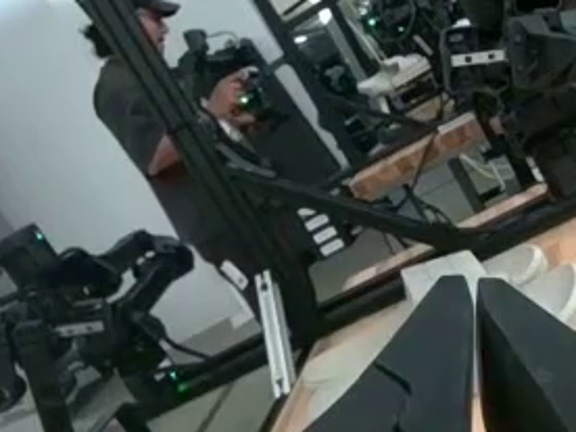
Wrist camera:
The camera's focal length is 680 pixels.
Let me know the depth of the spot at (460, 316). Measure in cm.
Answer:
Roughly 9 centimeters
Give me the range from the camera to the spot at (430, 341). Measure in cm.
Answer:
Roughly 8 centimeters
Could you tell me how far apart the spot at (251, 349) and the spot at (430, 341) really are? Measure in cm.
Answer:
Roughly 85 centimeters
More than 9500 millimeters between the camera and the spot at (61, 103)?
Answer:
No
